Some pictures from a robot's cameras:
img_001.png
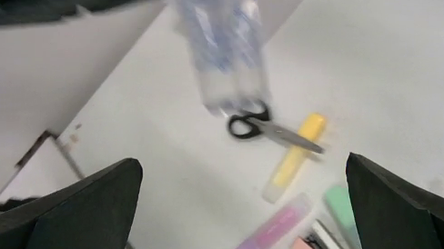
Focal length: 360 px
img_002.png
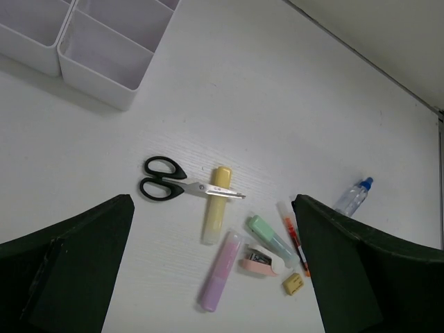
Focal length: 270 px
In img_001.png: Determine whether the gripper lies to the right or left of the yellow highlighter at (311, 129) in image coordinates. left
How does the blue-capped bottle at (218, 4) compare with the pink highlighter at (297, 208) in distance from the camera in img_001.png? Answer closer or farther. closer
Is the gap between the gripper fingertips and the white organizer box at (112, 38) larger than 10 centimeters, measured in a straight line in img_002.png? Yes.
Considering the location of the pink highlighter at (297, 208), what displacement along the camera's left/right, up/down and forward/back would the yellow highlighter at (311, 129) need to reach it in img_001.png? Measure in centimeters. left 2.0, down 8.9, back 2.4
